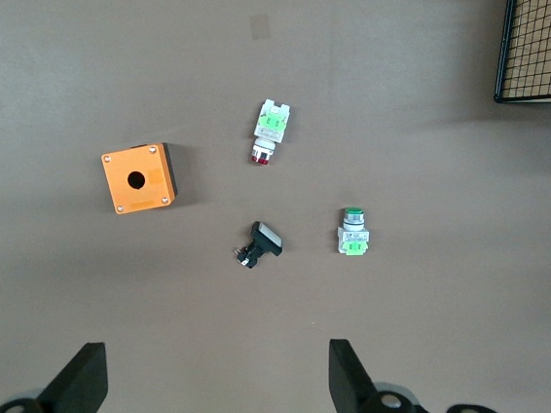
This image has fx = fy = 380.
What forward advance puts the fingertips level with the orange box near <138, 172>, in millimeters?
I'd say 318 mm.
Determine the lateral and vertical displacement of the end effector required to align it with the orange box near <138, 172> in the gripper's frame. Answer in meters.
Move the gripper 0.123 m left and 0.077 m up.
